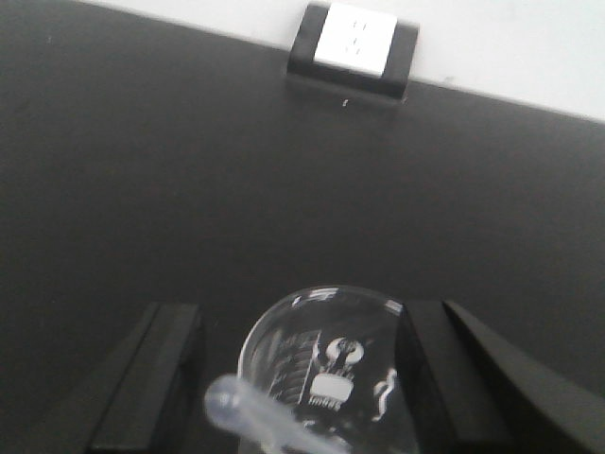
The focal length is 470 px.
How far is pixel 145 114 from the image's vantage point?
0.451 meters

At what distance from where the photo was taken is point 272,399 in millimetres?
191

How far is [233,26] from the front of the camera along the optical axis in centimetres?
65.6

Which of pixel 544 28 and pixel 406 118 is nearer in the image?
pixel 406 118

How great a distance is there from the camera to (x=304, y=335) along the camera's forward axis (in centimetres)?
18.0

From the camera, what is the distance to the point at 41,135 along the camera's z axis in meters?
0.394

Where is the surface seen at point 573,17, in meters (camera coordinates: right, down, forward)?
(0.325, -0.232, 0.562)

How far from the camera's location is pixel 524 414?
0.072m

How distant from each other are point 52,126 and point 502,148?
17.81 inches

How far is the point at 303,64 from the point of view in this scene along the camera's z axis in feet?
1.886

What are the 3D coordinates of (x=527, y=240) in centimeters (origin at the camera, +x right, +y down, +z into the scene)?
(18.7, 2.4, 39.1)

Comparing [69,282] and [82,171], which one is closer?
[69,282]

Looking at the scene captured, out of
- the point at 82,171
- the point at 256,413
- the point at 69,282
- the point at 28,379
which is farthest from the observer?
the point at 82,171

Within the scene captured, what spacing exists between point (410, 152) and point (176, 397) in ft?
1.394

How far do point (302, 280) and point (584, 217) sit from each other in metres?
0.291

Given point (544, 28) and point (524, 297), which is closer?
point (524, 297)

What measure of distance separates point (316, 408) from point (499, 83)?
1.850 feet

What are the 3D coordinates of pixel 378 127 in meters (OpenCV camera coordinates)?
(0.084, -0.092, 0.510)

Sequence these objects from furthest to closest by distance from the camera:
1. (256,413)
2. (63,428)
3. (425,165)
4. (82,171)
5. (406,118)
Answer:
(406,118) → (425,165) → (82,171) → (256,413) → (63,428)

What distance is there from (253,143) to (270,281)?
17.6 cm

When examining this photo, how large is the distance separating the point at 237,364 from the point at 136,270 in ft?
0.309

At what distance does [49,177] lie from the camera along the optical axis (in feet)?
1.160

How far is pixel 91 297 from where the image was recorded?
27.5cm
